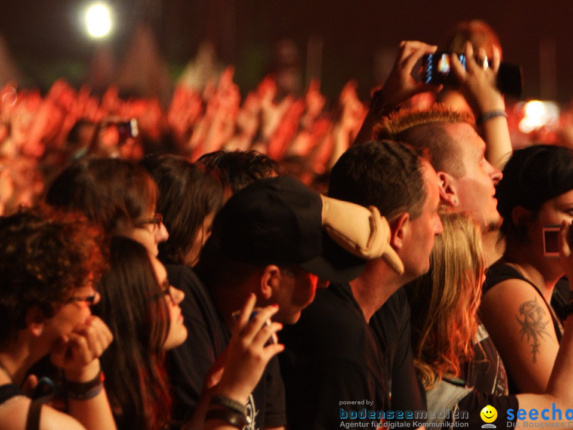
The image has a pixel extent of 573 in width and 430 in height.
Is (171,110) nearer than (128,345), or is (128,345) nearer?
(128,345)

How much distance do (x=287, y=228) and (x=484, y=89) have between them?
314 cm

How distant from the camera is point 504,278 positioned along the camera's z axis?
18.7ft

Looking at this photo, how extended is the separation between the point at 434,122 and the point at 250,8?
81.8ft

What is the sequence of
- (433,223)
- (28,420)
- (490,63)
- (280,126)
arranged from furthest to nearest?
1. (280,126)
2. (490,63)
3. (433,223)
4. (28,420)

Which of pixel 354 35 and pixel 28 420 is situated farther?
pixel 354 35

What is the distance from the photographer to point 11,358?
3426 mm

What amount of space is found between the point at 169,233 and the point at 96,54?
20.0 m

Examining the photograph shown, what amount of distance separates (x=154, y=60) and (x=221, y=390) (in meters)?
21.3

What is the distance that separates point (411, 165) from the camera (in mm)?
4857

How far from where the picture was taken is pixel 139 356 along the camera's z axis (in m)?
3.92

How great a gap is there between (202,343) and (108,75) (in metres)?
20.5

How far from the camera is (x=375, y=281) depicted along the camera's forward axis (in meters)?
4.58

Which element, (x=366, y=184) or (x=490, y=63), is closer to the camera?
(x=366, y=184)

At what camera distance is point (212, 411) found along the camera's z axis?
349cm

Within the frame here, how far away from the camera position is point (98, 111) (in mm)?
20439

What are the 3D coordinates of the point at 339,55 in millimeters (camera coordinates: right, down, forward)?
(1067, -3226, 30712)

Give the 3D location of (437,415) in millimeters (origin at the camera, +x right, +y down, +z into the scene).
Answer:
(481, 639, 4833)

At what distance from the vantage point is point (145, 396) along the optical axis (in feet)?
12.8

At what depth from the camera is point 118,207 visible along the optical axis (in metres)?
4.95

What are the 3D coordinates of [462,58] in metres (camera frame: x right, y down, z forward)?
(0.79, -0.70, 6.84)

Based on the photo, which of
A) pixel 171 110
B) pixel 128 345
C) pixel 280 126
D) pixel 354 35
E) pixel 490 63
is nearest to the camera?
pixel 128 345

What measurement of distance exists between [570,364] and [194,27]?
22780 mm
